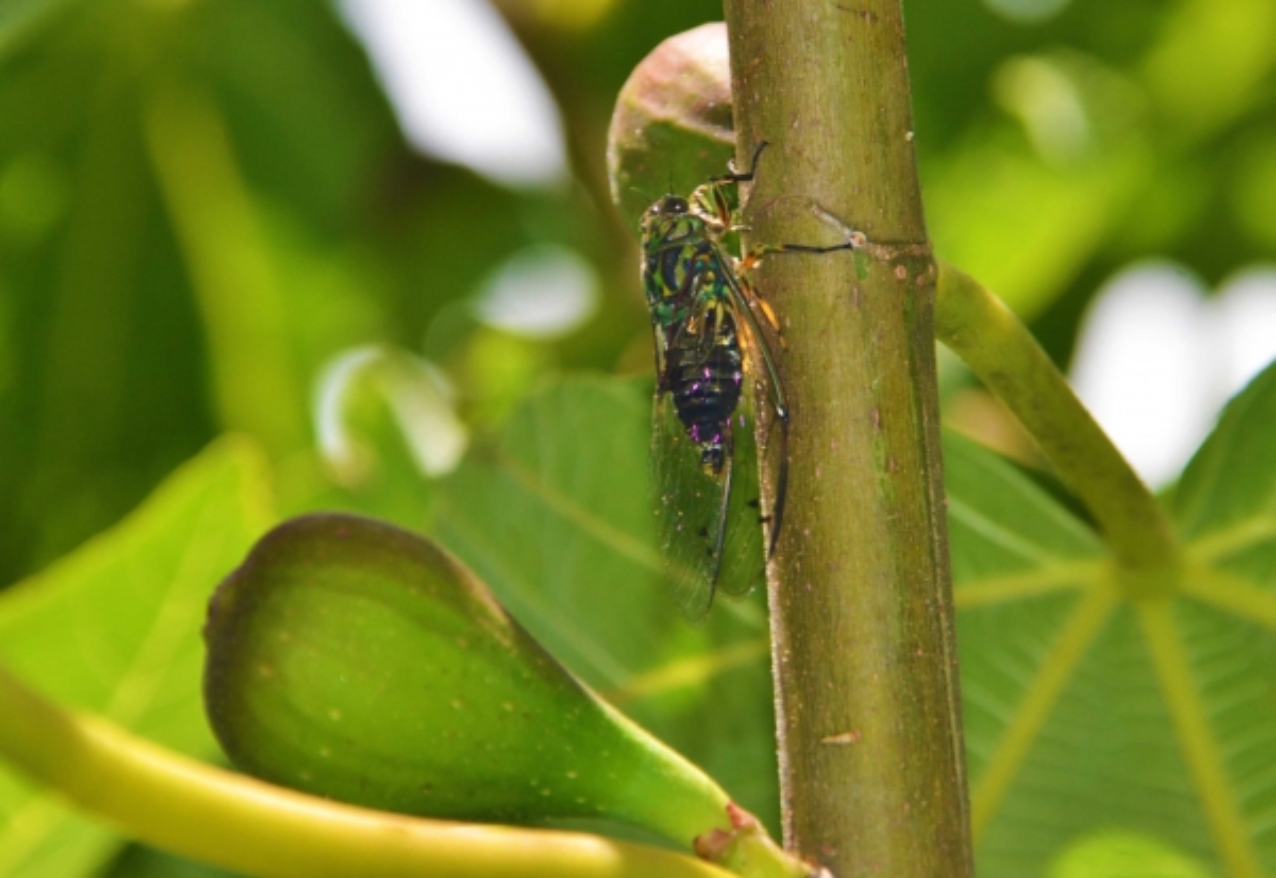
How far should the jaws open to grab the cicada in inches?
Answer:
0.5
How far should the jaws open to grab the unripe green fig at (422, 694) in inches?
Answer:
0.8
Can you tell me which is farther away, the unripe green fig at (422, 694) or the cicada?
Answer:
cicada
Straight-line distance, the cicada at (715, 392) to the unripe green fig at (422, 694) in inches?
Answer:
2.3
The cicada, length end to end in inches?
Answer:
1.7
